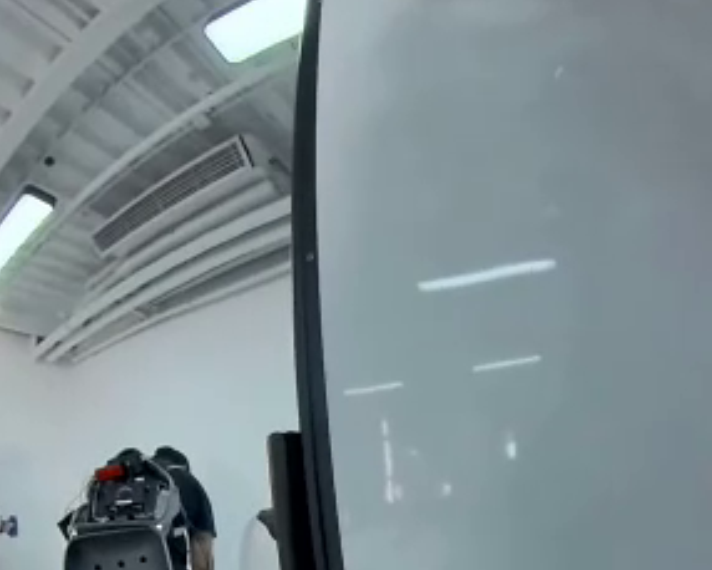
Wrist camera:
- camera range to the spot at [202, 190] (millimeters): 1965
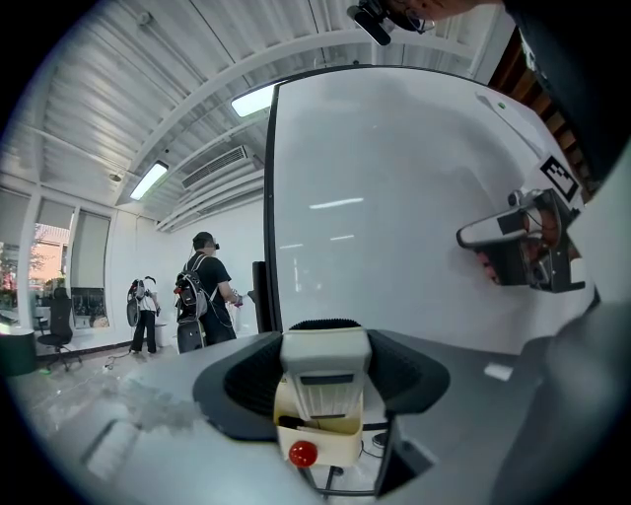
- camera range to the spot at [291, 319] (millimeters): 218
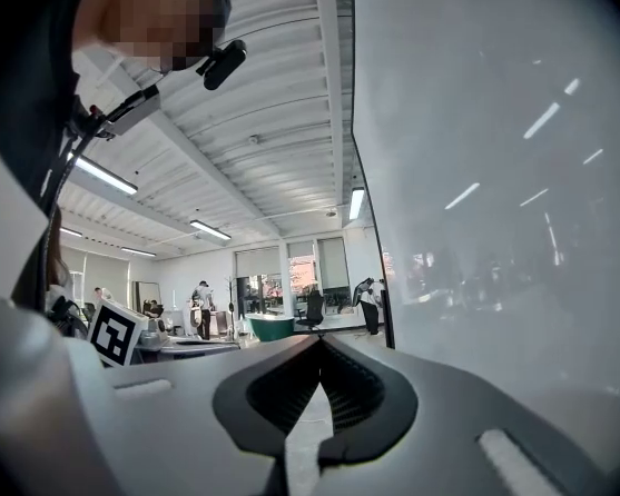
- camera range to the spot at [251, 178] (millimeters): 2361
